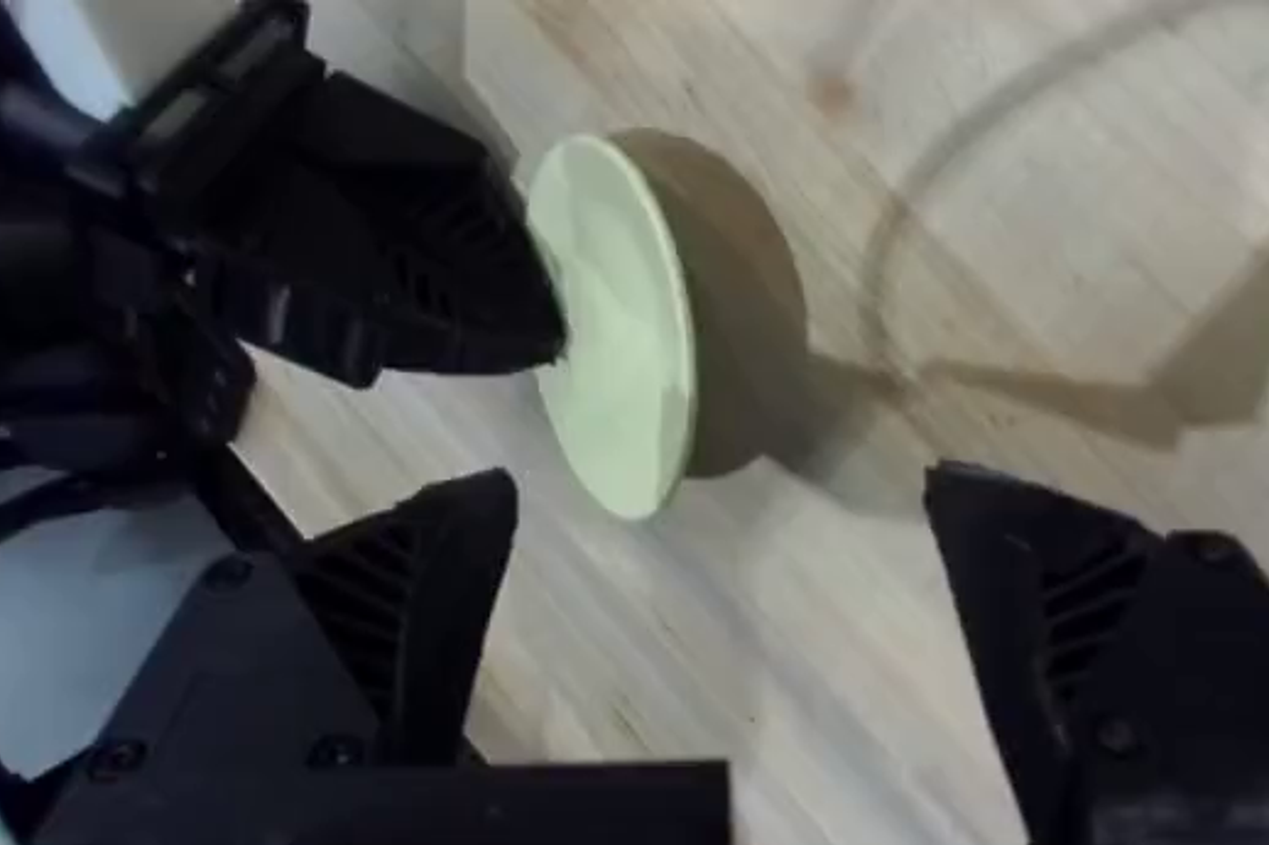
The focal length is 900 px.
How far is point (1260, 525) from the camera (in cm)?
21.6
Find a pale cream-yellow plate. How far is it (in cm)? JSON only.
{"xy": [621, 378], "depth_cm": 27.9}
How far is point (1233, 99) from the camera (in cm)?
18.9
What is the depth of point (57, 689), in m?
1.747
